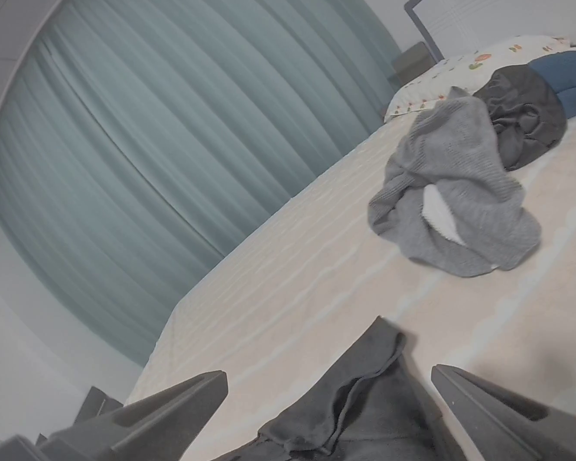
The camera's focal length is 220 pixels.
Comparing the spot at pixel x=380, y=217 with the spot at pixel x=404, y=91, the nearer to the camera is the spot at pixel x=380, y=217.
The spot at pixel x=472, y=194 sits 14.8 centimeters from the camera.
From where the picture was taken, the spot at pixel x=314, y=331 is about 25.0 centimeters away.
